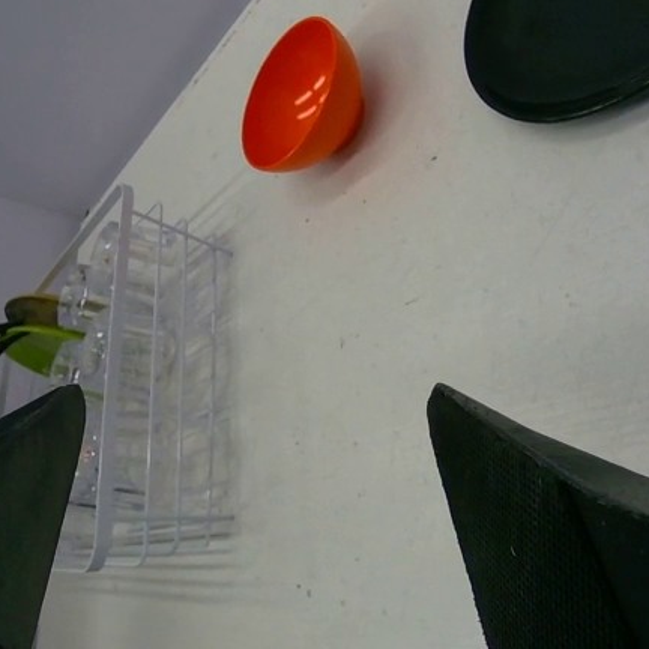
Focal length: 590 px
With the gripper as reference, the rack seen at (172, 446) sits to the left.
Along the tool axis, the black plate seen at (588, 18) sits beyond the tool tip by 21 cm.
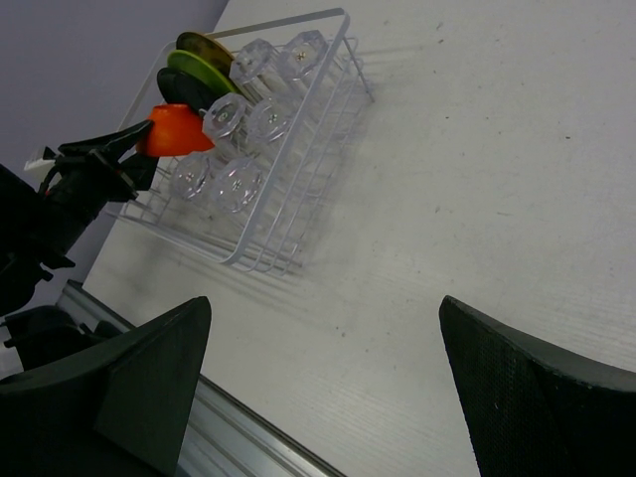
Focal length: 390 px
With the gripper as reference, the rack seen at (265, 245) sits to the left.
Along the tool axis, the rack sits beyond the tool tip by 24 cm.
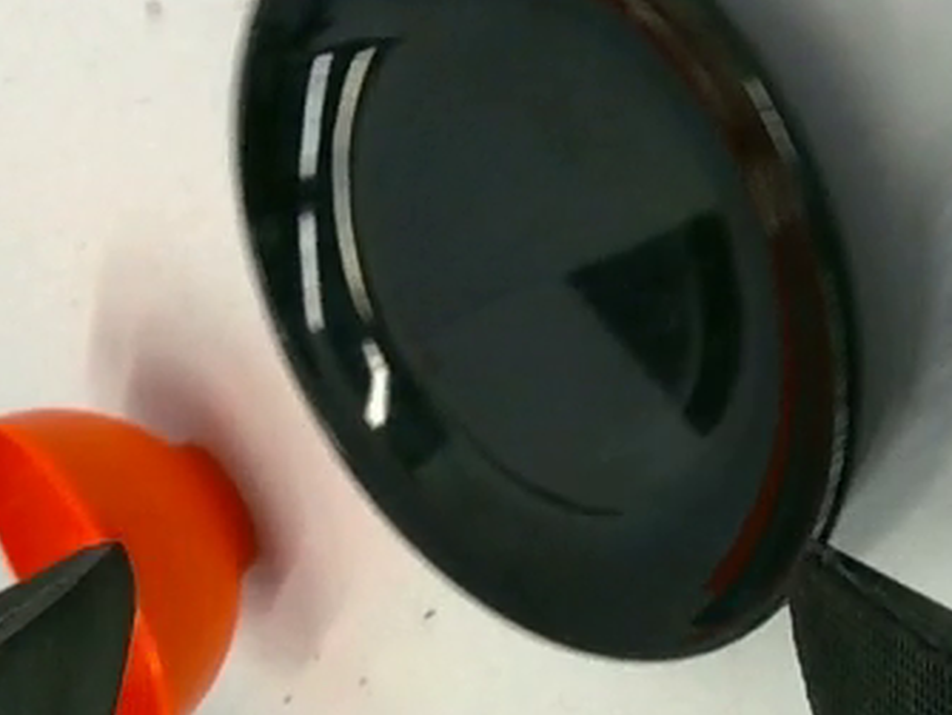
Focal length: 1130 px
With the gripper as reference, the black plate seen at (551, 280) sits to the right.
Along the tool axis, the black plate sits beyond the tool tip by 7 cm.
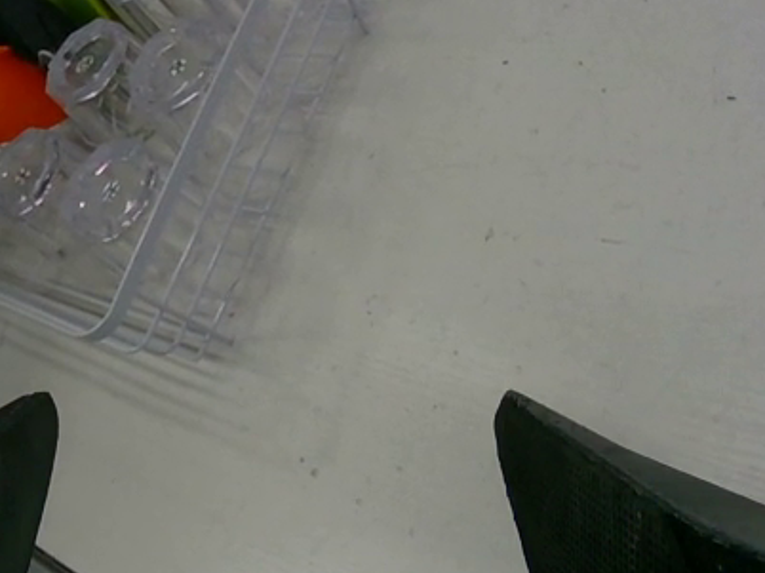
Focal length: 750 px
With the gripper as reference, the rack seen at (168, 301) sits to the left.
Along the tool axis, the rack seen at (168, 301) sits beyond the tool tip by 24 cm.
